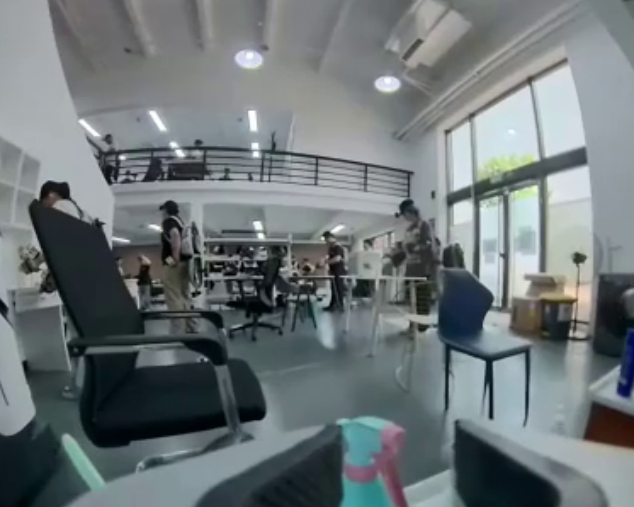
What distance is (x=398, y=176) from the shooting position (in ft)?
20.10

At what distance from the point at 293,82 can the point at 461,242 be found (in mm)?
5224

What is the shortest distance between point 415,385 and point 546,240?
338.0cm

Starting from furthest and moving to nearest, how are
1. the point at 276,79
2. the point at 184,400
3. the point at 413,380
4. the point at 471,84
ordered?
the point at 276,79, the point at 471,84, the point at 413,380, the point at 184,400

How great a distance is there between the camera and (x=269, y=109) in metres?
5.93

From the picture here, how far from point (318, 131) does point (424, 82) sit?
8.319 feet

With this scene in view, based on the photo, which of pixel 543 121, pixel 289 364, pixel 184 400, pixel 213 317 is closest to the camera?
pixel 184 400

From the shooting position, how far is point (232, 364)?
37.47 inches

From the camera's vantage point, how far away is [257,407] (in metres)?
0.62

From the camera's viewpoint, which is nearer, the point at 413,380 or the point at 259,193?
the point at 413,380

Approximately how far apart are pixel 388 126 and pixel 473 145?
232.5 centimetres

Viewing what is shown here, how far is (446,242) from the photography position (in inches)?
200.53

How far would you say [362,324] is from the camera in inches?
131.59

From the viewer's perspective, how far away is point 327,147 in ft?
19.42

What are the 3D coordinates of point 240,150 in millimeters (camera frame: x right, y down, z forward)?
(-1690, -2218, 5624)

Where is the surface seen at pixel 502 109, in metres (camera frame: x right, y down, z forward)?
(3.183, -2.845, 3.728)

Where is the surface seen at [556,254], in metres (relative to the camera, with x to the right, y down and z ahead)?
(3.453, -0.129, 2.739)

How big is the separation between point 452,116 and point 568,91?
93.52 inches

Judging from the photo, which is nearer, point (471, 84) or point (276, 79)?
point (471, 84)

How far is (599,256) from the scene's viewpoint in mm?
1959

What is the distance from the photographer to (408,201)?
2.84 metres

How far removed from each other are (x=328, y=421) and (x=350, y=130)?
6204mm

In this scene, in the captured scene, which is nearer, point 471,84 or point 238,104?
point 471,84
